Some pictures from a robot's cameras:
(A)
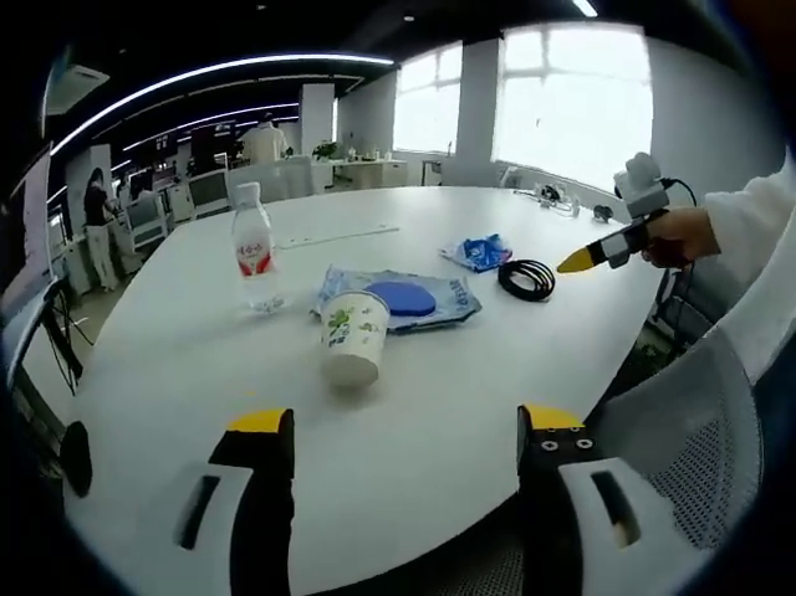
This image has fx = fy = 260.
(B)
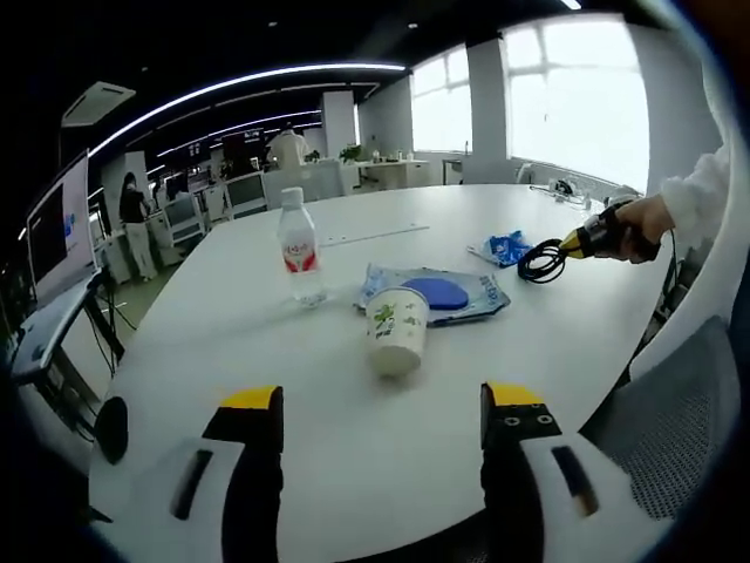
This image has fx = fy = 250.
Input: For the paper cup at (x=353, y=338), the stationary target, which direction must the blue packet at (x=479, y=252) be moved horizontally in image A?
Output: Left.
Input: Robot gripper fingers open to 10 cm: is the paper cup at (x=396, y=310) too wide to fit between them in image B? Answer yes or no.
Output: No.
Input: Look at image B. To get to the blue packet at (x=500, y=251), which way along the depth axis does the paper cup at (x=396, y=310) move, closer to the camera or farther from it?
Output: Farther.
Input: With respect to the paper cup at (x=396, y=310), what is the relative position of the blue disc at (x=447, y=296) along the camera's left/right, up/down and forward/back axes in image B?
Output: 8.0 cm right, 0.7 cm up, 9.9 cm forward.
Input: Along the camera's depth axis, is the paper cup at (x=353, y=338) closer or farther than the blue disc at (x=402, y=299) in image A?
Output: Closer.
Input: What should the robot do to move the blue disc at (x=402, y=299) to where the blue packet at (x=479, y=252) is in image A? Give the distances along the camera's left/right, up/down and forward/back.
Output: 15.1 cm right, 9.1 cm up, 14.9 cm forward.
